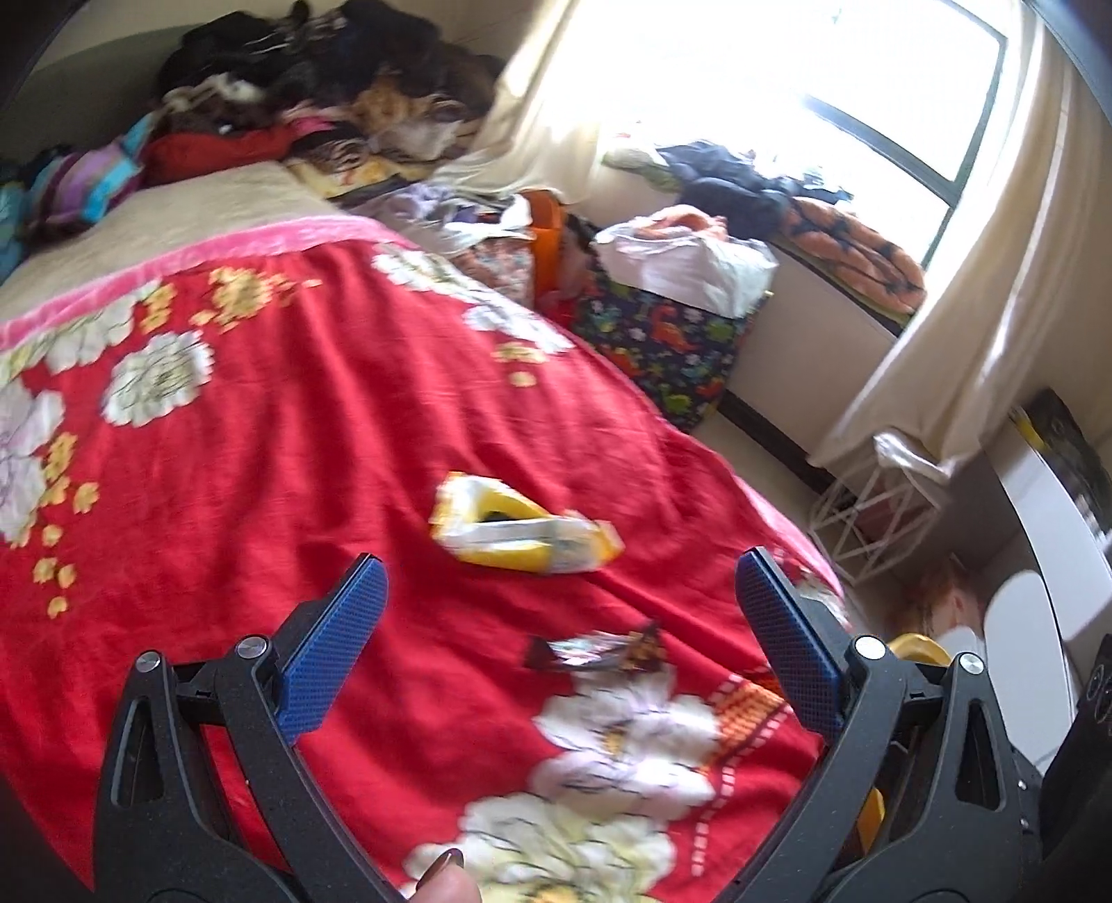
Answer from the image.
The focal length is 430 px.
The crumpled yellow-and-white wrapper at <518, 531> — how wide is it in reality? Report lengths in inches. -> 1.6in
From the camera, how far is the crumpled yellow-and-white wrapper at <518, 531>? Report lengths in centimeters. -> 22.2cm
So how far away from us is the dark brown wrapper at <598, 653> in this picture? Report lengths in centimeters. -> 19.5cm
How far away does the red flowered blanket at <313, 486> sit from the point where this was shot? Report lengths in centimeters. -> 20.7cm
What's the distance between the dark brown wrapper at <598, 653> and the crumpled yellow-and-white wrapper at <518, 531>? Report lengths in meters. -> 0.076m
